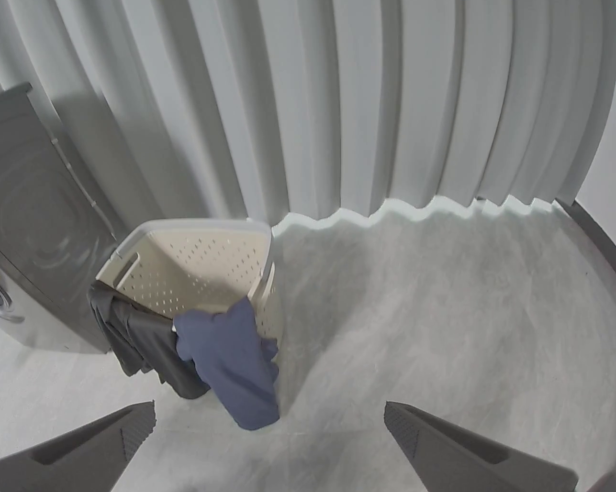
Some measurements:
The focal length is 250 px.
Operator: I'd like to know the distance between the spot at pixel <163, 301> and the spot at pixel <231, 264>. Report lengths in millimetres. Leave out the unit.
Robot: 248
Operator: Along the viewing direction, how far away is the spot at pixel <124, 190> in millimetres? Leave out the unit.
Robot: 825
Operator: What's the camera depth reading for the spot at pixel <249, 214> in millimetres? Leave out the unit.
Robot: 1044
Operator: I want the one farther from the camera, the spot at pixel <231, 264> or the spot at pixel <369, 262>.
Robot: spot at pixel <369, 262>
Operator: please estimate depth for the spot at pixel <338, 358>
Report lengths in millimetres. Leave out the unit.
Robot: 636
